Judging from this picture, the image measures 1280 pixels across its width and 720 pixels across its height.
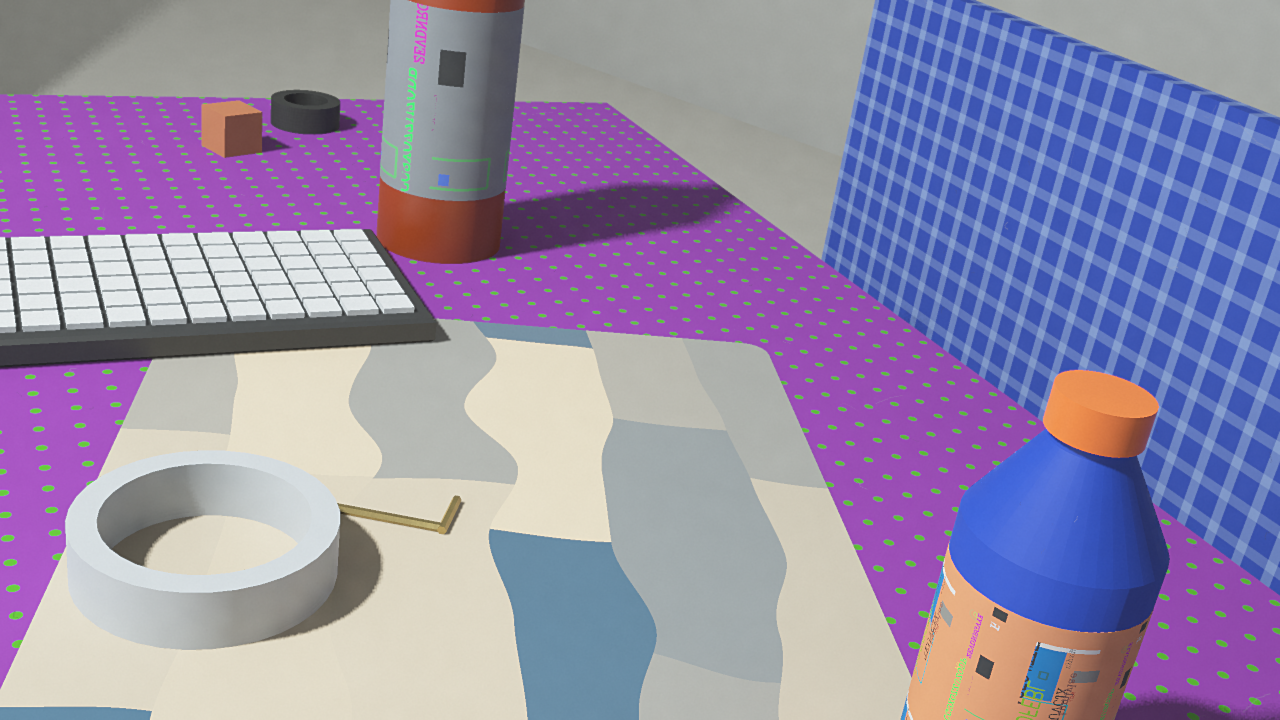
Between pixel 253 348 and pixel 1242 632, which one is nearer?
pixel 1242 632

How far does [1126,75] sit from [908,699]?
2.315ft

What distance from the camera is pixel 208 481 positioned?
553 millimetres

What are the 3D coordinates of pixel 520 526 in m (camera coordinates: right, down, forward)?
(-0.050, 0.070, 0.584)

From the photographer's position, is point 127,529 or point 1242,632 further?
point 1242,632

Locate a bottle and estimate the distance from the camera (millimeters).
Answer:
(1049, 569), 401 millimeters

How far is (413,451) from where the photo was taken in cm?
62.7

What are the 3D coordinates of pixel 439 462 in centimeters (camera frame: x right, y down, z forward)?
(-8.9, 4.6, 62.2)

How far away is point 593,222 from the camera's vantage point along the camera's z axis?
0.933 meters

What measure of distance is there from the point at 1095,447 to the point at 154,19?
3.826m

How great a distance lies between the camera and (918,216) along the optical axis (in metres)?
1.260

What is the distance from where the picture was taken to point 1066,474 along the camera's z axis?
40.4 centimetres

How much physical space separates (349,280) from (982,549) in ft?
1.419

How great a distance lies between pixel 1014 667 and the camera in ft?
1.361

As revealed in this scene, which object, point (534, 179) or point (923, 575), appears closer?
point (923, 575)

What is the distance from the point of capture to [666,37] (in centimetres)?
379.2

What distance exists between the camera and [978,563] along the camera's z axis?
1.364 feet

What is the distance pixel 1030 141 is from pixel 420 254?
21.45 inches
